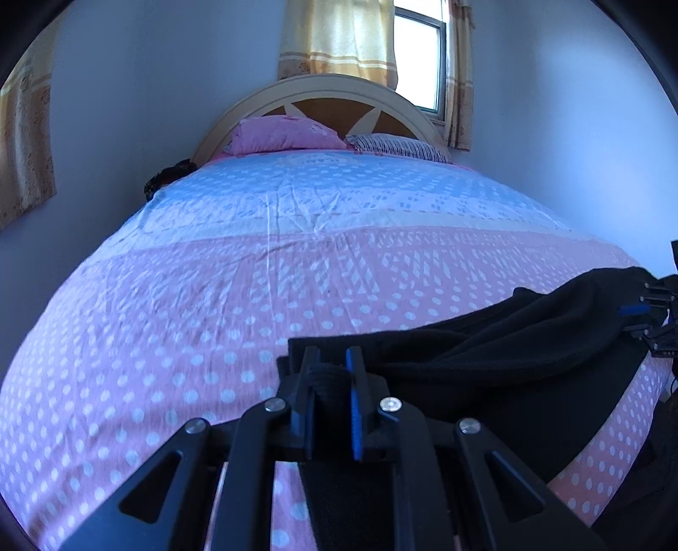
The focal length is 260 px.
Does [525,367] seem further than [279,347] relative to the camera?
No

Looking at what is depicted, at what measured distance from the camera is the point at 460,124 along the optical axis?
1622 millimetres

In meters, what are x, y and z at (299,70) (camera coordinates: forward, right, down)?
(1.298, -0.209, -1.492)

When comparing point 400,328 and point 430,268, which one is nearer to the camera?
point 400,328

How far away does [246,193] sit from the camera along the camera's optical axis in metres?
0.527

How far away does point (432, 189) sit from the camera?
0.654 meters

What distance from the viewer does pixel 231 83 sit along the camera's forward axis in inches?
50.18

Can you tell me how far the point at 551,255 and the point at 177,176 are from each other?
5.543 feet

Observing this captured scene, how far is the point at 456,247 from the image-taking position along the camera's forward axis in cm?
34.5

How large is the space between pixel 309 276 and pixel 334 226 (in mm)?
139

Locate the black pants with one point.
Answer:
(500,352)

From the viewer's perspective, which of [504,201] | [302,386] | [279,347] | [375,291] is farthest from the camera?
[504,201]

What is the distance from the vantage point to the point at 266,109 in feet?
4.619

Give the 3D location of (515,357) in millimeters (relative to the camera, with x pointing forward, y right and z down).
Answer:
(119, 107, 39)

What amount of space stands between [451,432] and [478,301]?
21.8 centimetres

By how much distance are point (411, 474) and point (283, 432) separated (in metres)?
0.039

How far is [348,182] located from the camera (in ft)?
2.043

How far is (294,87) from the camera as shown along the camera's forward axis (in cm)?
134.9

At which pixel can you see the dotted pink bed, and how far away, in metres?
(170, 322), 0.194 metres
